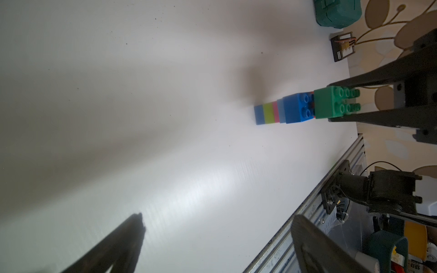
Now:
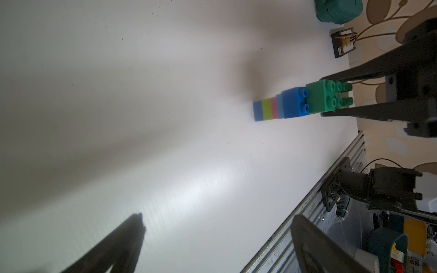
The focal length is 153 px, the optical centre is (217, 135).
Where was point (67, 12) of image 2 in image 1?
[74, 17]
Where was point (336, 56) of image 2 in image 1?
[335, 60]
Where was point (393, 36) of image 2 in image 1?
[392, 40]
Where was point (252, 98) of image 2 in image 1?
[253, 102]
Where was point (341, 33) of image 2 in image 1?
[340, 37]
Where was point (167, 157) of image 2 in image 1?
[169, 159]
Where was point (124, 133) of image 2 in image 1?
[127, 136]
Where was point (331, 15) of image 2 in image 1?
[330, 20]
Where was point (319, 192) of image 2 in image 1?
[319, 194]
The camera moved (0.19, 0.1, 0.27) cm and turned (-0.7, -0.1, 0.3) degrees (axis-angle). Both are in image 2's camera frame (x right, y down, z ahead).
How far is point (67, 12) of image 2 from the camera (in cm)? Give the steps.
Same point in image 1: (74, 17)
Lens distortion: small, but non-square pixels can throw off triangulation
Depth by eye ≈ 13.6 cm
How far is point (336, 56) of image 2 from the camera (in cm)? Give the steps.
Same point in image 1: (335, 60)
Lens distortion: small, but non-square pixels can throw off triangulation
Depth by eye ≈ 46.1 cm
